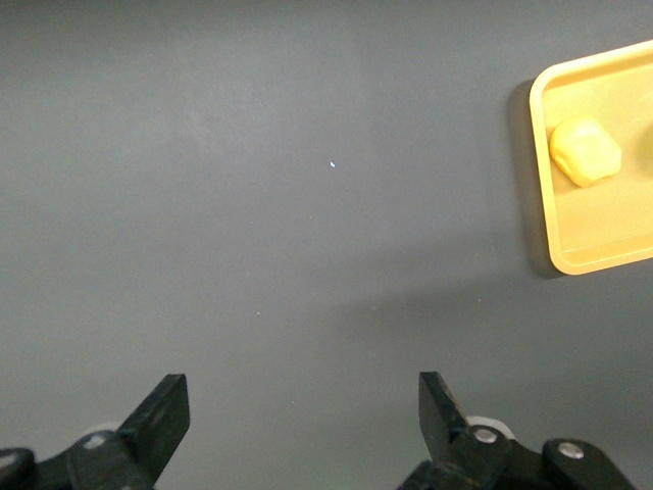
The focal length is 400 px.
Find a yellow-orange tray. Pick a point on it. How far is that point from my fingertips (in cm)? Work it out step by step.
Where the fingertips would meet: pixel (304, 398), depth ≈ 16.4 cm
Yellow-orange tray: pixel (599, 225), depth ≈ 53.0 cm
Ahead = object depth - fingertip depth = 53.0 - 16.4 = 36.6 cm
Right of the fingertips ≈ 37.5 cm
Down from the fingertips ≈ -9.5 cm
Total distance = sqrt(ahead^2 + right^2 + down^2) = sqrt(36.6^2 + 37.5^2 + (-9.5)^2) = 53.3 cm
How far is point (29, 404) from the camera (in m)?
0.577
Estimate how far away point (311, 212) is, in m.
0.524
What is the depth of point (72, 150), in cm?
50.3
